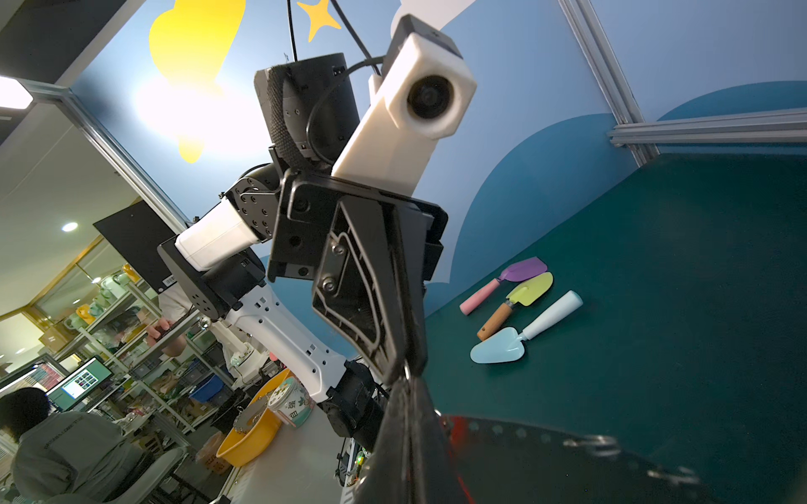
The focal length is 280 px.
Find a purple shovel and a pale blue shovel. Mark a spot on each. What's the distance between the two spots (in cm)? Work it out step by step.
Purple shovel: at (528, 268), depth ≈ 61.3 cm
Pale blue shovel: at (502, 347), depth ≈ 48.4 cm
Gap across the image ≈ 14.8 cm
Depth gap = 61.3 − 48.4 = 12.9 cm
Distance = √(gap across the image² + depth gap²) = √(14.8² + 12.9²) = 19.6 cm
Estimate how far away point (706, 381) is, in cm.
29.2
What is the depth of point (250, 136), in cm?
69.0
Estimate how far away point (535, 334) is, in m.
0.469
